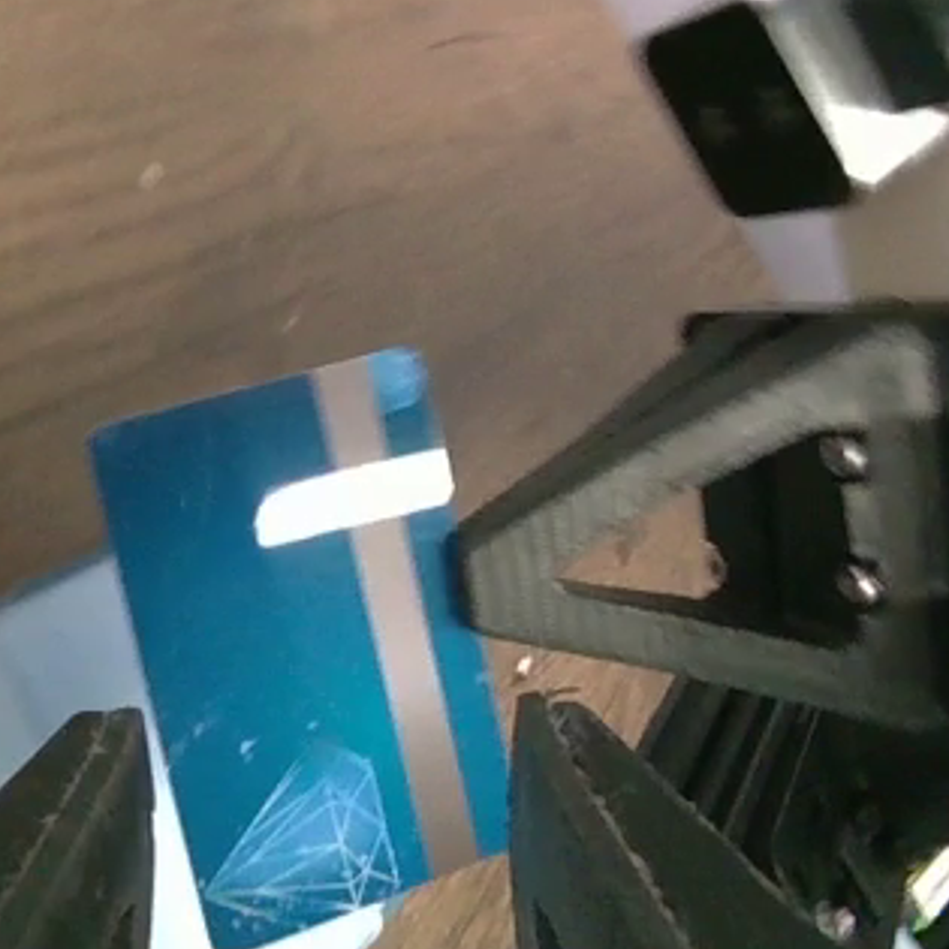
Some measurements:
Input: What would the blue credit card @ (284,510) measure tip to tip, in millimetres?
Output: 83 mm
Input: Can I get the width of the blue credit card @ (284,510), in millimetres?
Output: 49 mm
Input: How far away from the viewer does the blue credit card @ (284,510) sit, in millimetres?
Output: 181 mm
